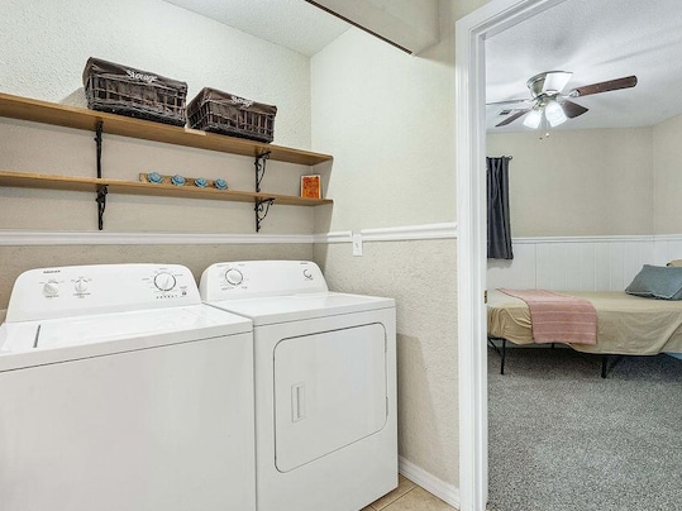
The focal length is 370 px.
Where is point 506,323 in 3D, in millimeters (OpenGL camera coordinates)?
(1383, -566, -3164)

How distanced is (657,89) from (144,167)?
4.12 metres

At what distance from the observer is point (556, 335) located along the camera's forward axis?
10.1ft

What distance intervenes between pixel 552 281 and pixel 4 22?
194 inches

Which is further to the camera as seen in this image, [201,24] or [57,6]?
[201,24]

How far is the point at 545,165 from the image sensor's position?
442cm

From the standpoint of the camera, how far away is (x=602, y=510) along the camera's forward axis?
1.57 meters

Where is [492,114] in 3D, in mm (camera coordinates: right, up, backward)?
(1482, 1384, -3695)

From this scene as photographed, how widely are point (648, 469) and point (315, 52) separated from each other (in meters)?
2.88

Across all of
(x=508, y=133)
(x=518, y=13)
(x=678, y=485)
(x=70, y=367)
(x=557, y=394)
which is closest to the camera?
(x=70, y=367)

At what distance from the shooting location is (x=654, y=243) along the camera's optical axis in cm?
423

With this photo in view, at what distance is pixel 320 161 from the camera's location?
2297mm

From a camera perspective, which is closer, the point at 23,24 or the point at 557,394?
the point at 23,24

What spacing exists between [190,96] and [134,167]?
482 millimetres

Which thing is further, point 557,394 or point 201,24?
point 557,394

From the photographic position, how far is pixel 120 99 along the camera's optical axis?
149 centimetres

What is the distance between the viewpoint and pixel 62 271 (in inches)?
56.0

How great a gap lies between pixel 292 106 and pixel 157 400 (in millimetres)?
1848

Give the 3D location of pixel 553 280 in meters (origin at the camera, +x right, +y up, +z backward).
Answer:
(2.44, -0.28, -4.36)

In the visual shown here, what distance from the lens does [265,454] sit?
50.4 inches

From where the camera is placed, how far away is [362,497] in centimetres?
157

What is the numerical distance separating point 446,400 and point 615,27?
8.11 ft

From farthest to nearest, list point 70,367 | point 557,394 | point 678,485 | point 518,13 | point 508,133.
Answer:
point 508,133 → point 557,394 → point 678,485 → point 518,13 → point 70,367
